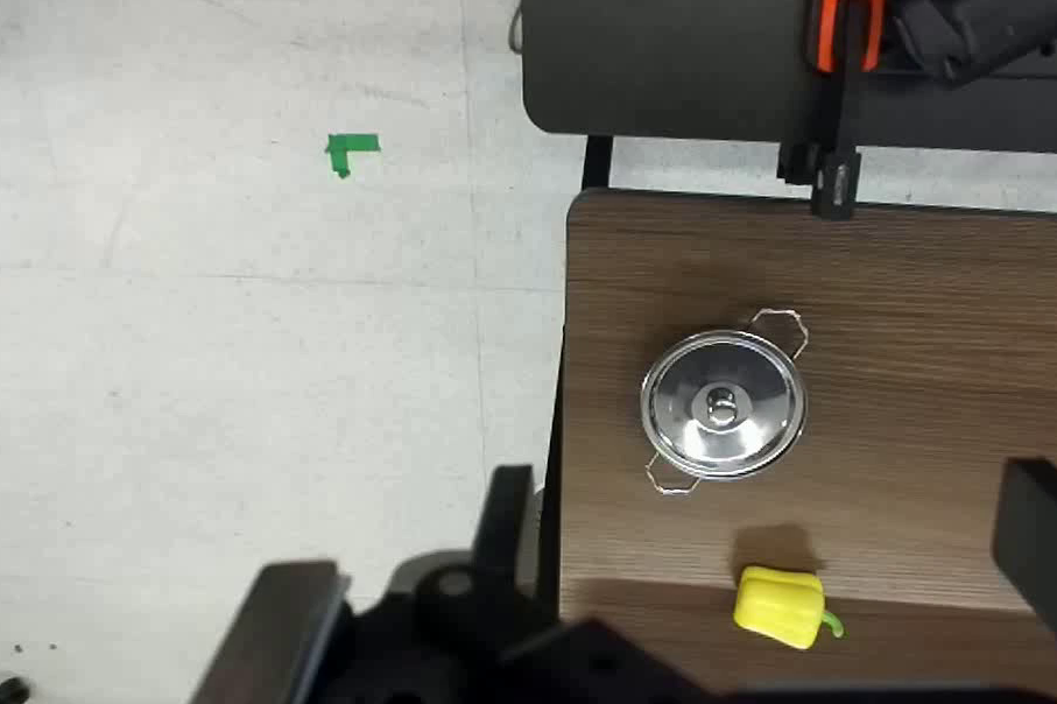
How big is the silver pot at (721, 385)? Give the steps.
Physical size ≈ 10.1 cm
Edges: (646, 433), (800, 375)
Size in pixels = √((800 − 646)² + (433 − 375)²) = 165 px
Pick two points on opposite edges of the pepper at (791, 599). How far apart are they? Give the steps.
Physical size ≈ 5.2 cm
Edges: (785, 643), (796, 572)
Size in pixels = √((796 − 785)² + (643 − 572)²) = 72 px
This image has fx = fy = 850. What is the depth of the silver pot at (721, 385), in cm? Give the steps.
Depth = focal length × physical size / size in pixels = 850 × 10.1 / 165 = 52.0 cm
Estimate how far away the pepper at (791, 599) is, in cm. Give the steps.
Depth = focal length × physical size / size in pixels = 850 × 5.2 / 72 = 61.4 cm
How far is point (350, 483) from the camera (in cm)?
148.5
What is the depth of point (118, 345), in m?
1.392
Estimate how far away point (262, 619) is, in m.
0.103
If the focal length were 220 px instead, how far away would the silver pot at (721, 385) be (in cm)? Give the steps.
Depth = focal length × physical size / size in pixels = 220 × 10.1 / 165 = 13.5 cm
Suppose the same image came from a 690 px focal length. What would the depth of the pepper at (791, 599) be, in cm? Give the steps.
Depth = focal length × physical size / size in pixels = 690 × 5.2 / 72 = 49.8 cm
